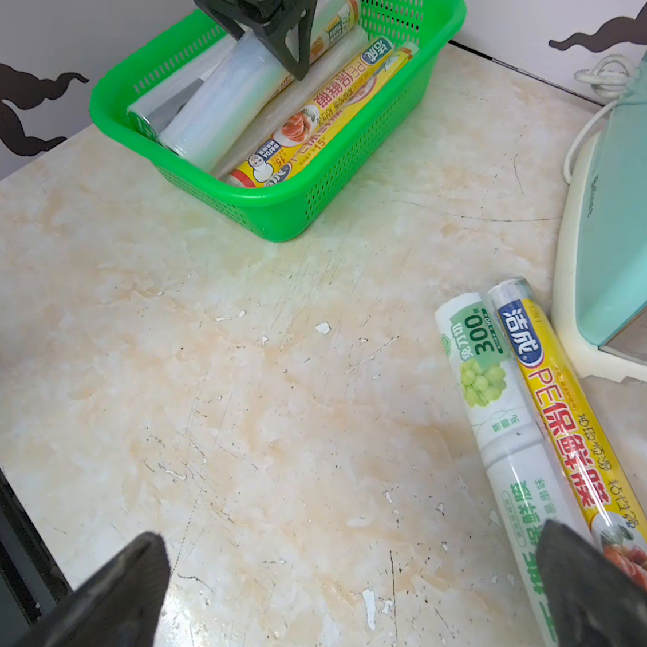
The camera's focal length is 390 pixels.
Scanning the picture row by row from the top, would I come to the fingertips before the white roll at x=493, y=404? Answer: No.
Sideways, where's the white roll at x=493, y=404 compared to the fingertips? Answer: Approximately 9.9cm right.
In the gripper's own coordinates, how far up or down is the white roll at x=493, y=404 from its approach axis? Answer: Move 7.8cm down.
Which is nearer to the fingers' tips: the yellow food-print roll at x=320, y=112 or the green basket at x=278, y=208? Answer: My pick is the green basket.
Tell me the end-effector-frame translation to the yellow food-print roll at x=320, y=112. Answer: Move 3.8cm left, 9.9cm up and 42.7cm forward.
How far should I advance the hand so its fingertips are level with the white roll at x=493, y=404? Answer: 16.1cm from the fingertips.
